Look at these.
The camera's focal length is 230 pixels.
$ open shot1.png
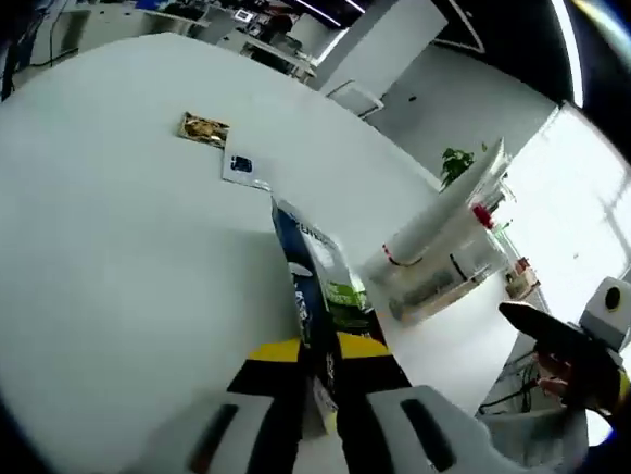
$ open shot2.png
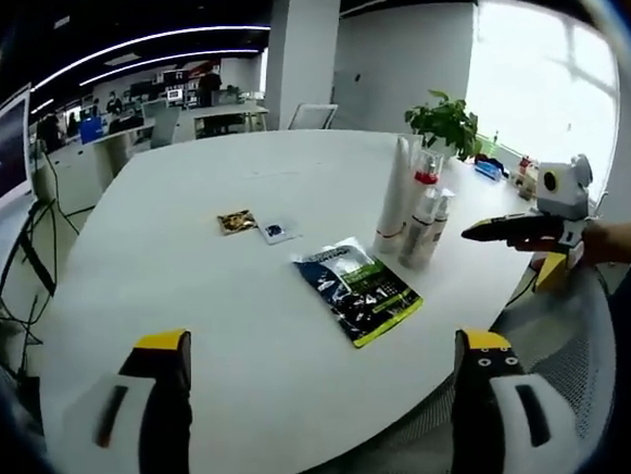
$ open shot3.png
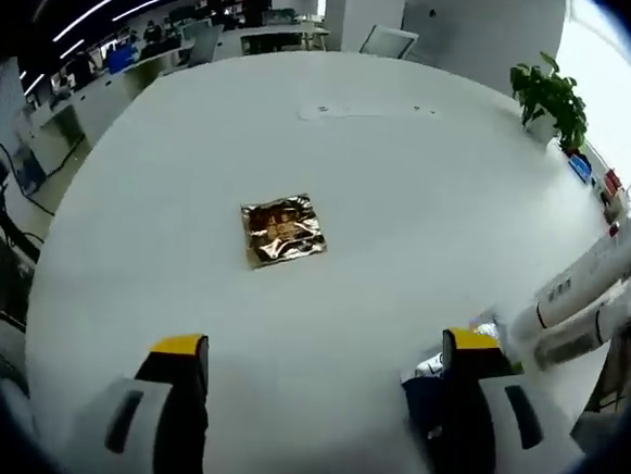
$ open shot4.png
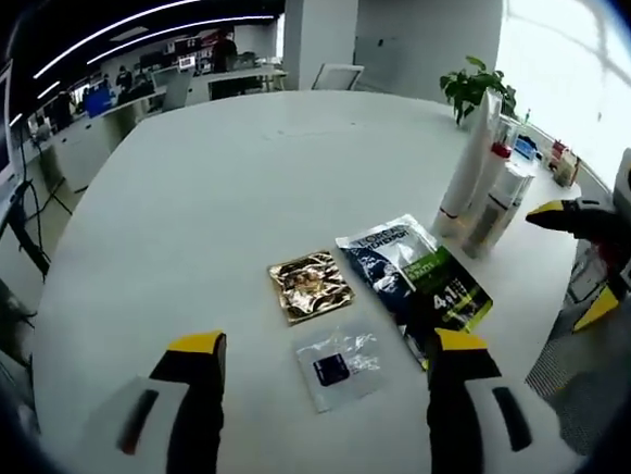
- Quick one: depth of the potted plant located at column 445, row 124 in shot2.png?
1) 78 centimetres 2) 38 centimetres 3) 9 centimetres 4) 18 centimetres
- 1
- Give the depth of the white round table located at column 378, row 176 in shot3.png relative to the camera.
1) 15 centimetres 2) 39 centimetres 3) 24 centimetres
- 3
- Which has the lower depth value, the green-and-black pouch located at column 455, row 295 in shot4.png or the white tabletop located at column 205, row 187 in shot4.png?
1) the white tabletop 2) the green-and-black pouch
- 2
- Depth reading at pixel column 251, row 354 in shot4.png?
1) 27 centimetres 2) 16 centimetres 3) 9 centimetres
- 2
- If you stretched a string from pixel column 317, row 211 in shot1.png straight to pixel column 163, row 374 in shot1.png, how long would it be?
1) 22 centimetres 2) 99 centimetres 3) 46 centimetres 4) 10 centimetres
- 1
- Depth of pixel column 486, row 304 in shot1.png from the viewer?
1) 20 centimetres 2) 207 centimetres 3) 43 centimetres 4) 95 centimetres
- 3
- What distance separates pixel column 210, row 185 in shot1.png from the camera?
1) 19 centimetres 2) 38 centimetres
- 1
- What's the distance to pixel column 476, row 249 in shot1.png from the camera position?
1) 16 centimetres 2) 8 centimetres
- 1
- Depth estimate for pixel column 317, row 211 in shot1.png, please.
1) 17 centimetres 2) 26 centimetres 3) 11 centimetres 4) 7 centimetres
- 2
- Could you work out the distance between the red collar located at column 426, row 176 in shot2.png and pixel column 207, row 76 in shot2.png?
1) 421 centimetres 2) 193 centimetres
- 1
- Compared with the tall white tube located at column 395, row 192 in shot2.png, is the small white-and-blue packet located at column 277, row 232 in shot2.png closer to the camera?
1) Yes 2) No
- 2
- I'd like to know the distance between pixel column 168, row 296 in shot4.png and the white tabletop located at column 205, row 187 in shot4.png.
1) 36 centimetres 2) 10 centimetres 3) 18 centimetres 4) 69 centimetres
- 3
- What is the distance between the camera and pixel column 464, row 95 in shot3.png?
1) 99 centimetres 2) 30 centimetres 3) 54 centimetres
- 3
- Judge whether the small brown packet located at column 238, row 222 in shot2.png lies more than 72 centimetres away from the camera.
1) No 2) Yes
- 1
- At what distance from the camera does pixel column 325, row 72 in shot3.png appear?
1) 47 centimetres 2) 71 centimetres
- 1
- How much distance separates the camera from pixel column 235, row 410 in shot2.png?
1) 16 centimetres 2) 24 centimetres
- 1
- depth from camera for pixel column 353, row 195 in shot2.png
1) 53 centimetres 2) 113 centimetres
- 1
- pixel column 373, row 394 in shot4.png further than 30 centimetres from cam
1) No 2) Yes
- 1
